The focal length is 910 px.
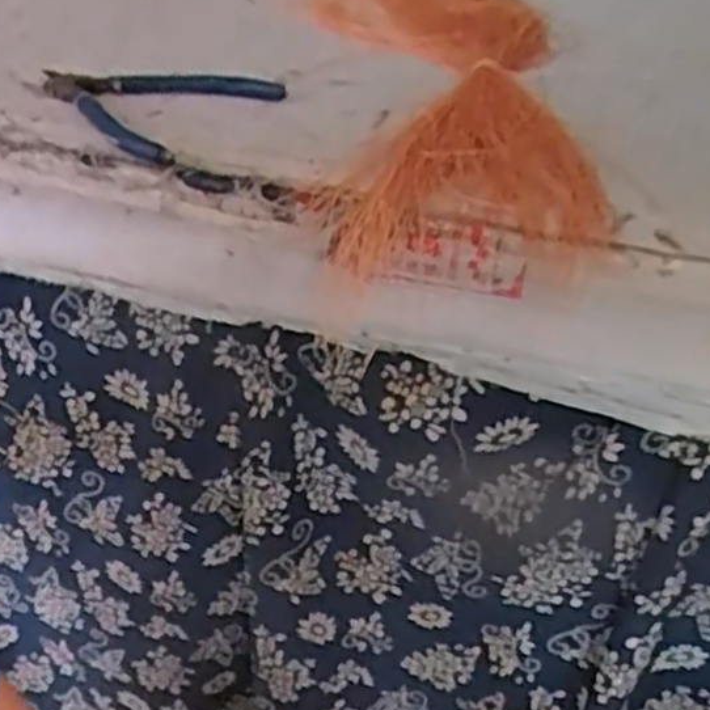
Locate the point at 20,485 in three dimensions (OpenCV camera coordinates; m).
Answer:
(-0.248, 0.096, 0.661)

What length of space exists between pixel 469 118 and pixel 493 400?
165 millimetres

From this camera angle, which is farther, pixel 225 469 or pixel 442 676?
pixel 442 676

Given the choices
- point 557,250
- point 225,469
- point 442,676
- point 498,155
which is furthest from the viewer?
point 442,676

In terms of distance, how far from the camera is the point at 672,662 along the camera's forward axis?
59.5 cm

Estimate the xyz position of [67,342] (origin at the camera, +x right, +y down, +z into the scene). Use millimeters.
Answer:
(-183, -8, 574)

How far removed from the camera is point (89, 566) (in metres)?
0.691

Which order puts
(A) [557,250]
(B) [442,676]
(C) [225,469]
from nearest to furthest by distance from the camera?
1. (A) [557,250]
2. (C) [225,469]
3. (B) [442,676]

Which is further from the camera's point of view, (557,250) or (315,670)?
(315,670)

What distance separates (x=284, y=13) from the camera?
2.370 ft

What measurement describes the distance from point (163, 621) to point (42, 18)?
20.17 inches

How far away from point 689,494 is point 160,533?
355 millimetres

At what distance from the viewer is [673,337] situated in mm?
453

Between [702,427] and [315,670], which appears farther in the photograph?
[315,670]

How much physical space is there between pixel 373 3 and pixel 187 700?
2.011 ft

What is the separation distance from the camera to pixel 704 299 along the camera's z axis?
0.443m

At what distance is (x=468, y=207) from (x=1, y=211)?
27.1 centimetres

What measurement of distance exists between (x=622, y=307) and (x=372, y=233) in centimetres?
12.8

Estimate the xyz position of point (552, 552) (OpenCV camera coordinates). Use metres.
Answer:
(0.118, 0.118, 0.545)

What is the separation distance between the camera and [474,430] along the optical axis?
520 millimetres

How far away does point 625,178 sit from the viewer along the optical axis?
1.659 ft

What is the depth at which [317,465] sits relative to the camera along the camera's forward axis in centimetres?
58.7

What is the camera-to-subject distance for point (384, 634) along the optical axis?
0.661 metres
